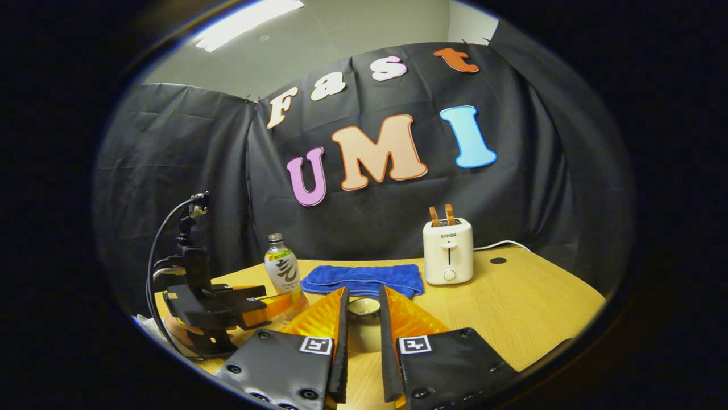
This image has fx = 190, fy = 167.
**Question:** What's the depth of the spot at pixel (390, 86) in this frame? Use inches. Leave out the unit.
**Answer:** 29.1

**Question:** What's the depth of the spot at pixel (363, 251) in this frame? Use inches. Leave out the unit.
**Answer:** 31.9

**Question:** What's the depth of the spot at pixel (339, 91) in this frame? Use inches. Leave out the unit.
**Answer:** 33.5

